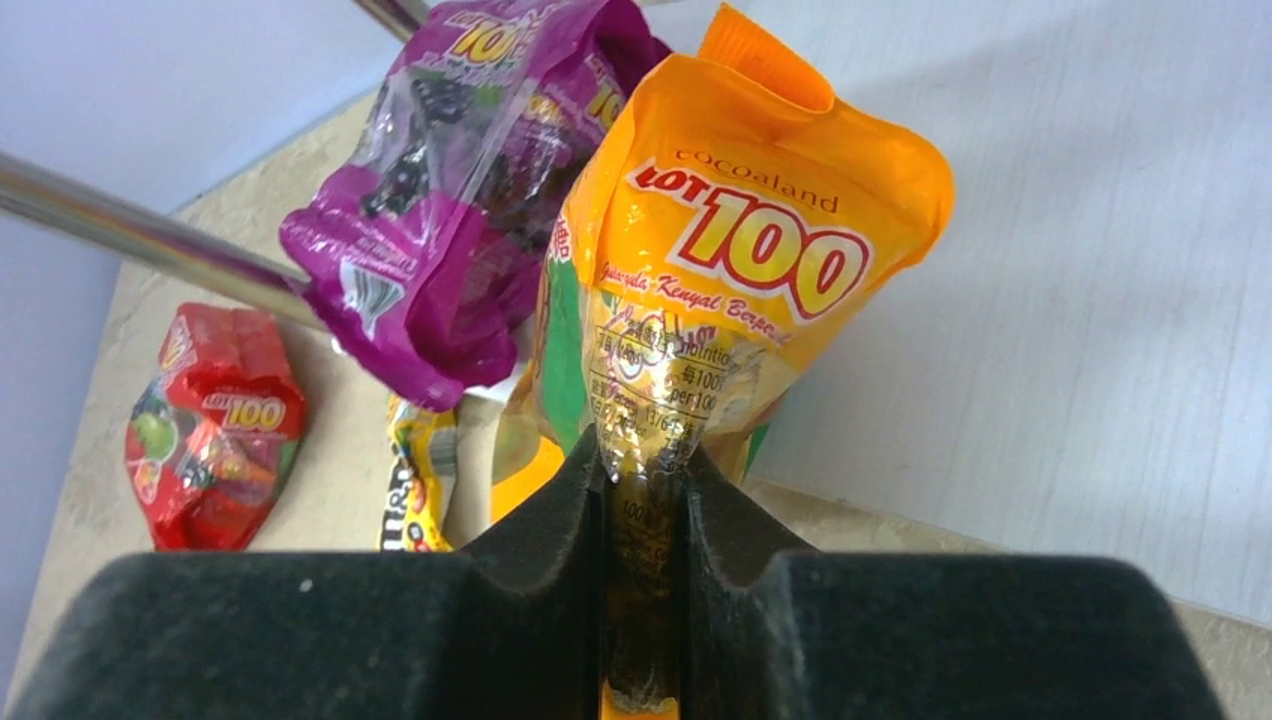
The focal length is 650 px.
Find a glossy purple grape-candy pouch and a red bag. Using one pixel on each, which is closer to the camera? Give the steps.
Glossy purple grape-candy pouch: pixel (501, 53), depth ≈ 25.0 cm
Red bag: pixel (218, 411), depth ≈ 40.6 cm
Depths: 25.0 < 40.6
Closer to the camera: glossy purple grape-candy pouch
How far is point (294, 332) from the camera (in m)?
0.51
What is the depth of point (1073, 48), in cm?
20.1
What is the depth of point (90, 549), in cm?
58.0
